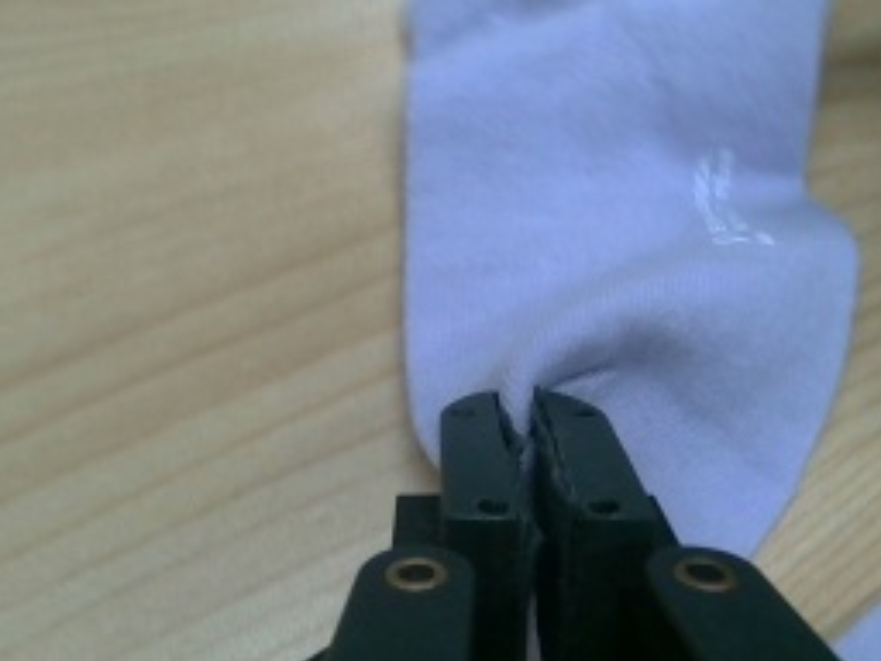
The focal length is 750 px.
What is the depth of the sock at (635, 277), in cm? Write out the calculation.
Actual span ≈ 8.5 cm
Endpoints: (407, 277), (855, 277)
Apparent span = 855 − 407 = 448 px
Distance = focal length × actual span / apparent span = 750 × 8.5 / 448 = 14.2 cm
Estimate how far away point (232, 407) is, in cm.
13.2
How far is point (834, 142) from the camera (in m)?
0.167
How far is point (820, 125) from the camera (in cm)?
16.9
